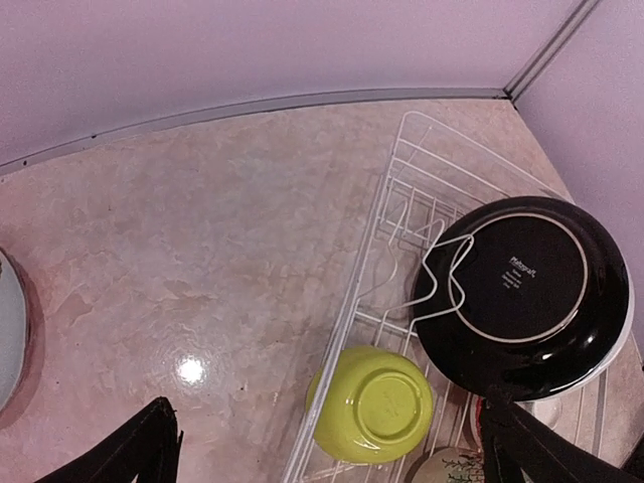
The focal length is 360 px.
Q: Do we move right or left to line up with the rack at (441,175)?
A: Right.
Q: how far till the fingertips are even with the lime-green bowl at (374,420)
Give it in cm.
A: Approximately 10.0 cm.
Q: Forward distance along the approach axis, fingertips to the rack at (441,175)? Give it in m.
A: Approximately 0.402 m.
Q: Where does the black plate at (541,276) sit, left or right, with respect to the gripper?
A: Right.
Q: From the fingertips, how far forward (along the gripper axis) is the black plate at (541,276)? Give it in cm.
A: Approximately 17.0 cm.
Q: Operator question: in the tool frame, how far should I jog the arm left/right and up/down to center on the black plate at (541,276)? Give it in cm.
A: Right: 19.4 cm / down: 6.1 cm.
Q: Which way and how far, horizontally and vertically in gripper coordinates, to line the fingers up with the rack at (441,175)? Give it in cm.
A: Right: 16.6 cm / down: 3.7 cm.
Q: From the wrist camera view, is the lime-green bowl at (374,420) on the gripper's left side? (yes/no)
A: No.
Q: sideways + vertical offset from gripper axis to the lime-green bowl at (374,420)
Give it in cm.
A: Right: 3.9 cm / down: 14.4 cm.
